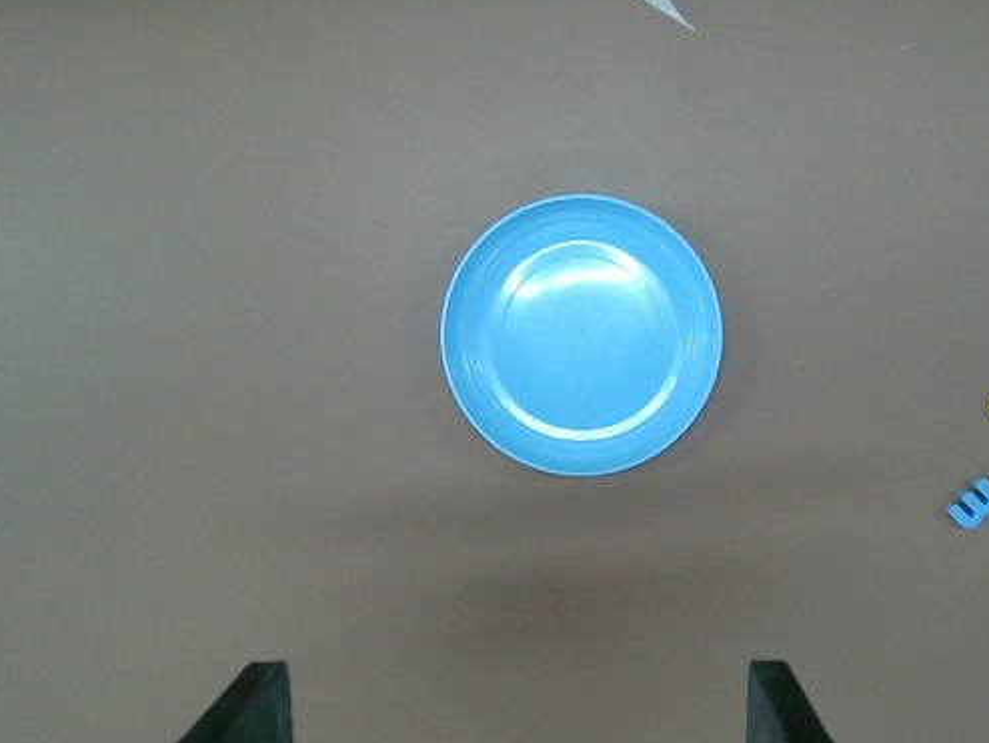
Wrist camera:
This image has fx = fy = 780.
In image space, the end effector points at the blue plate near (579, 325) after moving up.
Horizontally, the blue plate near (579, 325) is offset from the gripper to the right.
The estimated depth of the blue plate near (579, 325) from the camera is 56.1 cm.
